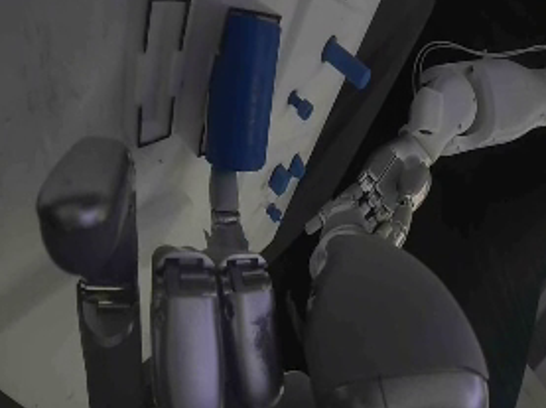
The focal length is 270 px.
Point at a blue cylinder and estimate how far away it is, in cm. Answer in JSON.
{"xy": [243, 69], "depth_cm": 11.1}
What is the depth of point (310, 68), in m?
0.21
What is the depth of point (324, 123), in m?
0.34
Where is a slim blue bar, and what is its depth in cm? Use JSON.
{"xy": [341, 60], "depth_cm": 20.2}
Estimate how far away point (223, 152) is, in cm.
12.5
